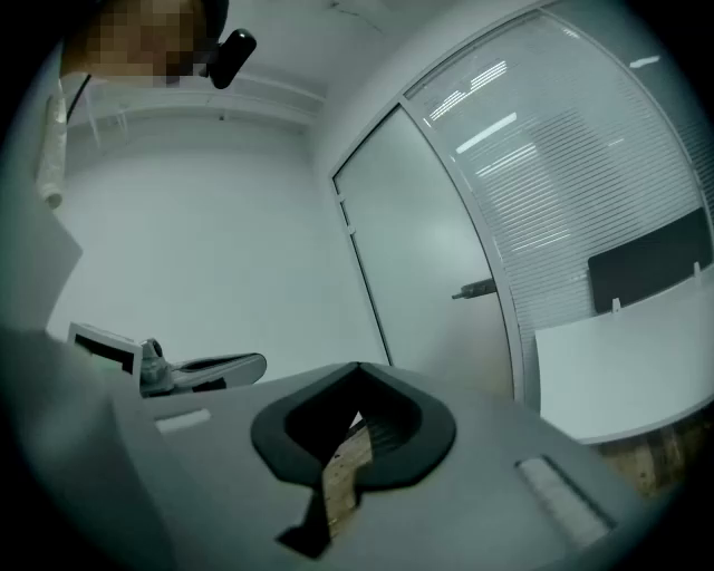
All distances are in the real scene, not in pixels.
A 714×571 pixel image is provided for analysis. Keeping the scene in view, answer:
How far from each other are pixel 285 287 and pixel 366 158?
1.158 m

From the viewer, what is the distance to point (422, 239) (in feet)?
3.040

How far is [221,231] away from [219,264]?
0.267 metres

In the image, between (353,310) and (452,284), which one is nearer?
(452,284)

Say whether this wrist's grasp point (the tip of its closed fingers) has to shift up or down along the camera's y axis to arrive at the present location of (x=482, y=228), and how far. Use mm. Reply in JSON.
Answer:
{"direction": "up", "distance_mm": 310}

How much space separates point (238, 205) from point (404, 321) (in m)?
1.561

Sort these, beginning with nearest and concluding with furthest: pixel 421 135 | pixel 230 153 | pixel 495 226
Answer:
1. pixel 495 226
2. pixel 421 135
3. pixel 230 153

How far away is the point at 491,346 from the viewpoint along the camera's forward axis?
698mm

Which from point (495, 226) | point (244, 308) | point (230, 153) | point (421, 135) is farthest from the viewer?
point (230, 153)

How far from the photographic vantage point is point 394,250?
1.081 m

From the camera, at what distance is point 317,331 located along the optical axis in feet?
4.002

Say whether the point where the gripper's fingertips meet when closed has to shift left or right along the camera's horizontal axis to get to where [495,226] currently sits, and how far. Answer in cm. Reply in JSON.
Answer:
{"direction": "right", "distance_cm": 62.9}

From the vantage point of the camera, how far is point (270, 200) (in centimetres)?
129.2

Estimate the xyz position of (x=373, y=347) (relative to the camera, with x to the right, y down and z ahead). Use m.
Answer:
(0.122, 0.534, 1.343)

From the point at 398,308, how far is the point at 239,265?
1157 millimetres

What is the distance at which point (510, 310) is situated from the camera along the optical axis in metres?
0.608

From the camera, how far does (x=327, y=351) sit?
1210 millimetres

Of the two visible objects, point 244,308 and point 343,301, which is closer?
point 244,308

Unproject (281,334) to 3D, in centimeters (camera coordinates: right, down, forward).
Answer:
(-53.5, 35.6, 109.0)

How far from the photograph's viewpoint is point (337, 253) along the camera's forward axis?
4.820 feet

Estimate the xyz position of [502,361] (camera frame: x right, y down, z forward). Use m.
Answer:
(0.731, 0.401, 0.654)

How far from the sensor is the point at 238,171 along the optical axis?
46.26 inches

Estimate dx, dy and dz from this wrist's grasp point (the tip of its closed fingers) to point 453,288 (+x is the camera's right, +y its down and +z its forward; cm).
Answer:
(51.4, -2.5, 72.4)

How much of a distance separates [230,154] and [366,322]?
6.765ft

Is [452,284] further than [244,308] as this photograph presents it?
No

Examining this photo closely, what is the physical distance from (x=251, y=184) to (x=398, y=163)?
4.086 feet

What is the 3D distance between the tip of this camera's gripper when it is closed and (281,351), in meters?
1.164
